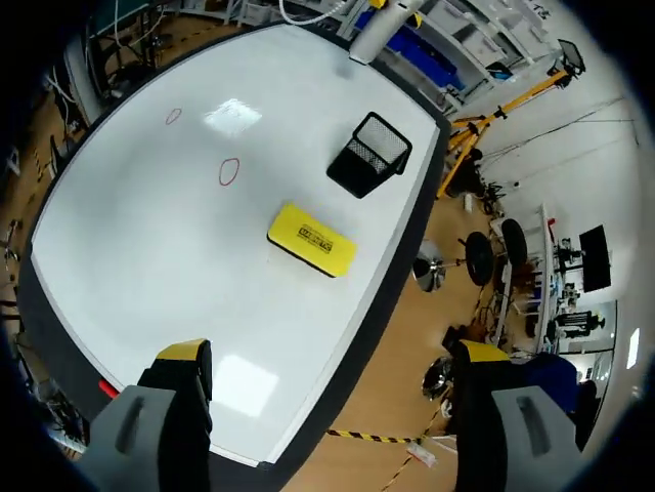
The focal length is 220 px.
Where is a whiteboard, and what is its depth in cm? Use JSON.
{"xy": [154, 256], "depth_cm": 20.2}
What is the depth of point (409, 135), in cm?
43.1
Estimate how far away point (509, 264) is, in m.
1.82
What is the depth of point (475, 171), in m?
1.55
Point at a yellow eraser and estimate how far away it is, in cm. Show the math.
Pixel: (294, 231)
Opposite edges: (275, 218), (349, 266)
Span in pixels = sqrt((349 - 275)^2 + (266 - 218)^2) = 88 px
Physical span: about 11.0 cm
Depth = focal length * physical span / span in pixels = 220 * 11.0 / 88 = 27.5 cm
